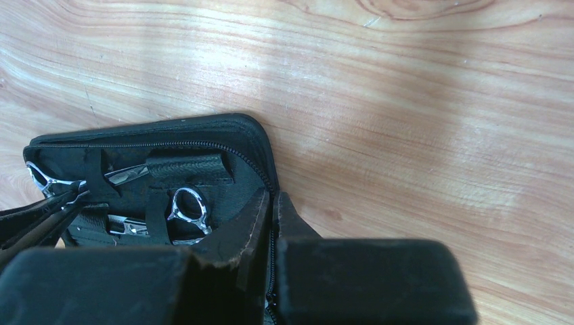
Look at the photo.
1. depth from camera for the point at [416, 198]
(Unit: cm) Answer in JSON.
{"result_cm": 12.7}
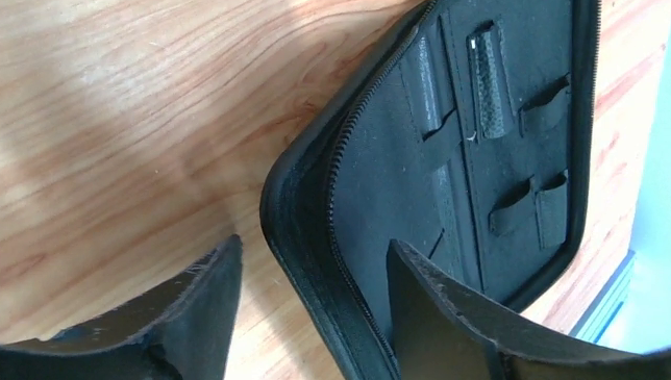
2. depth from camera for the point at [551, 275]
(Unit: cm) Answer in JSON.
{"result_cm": 31.1}
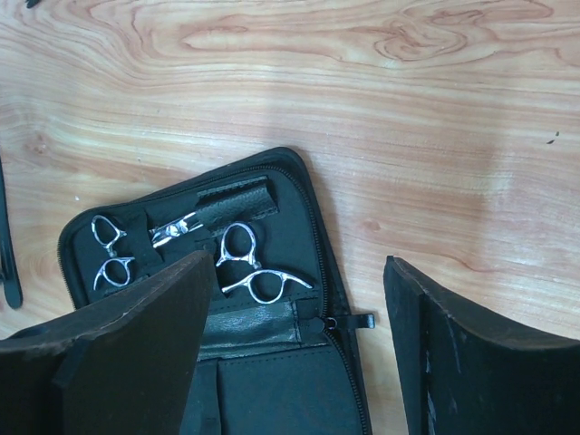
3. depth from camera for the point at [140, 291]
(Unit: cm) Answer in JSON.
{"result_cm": 10.4}
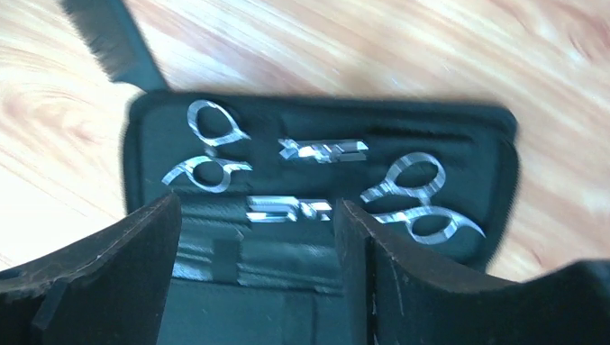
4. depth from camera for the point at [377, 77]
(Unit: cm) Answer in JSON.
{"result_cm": 21.4}
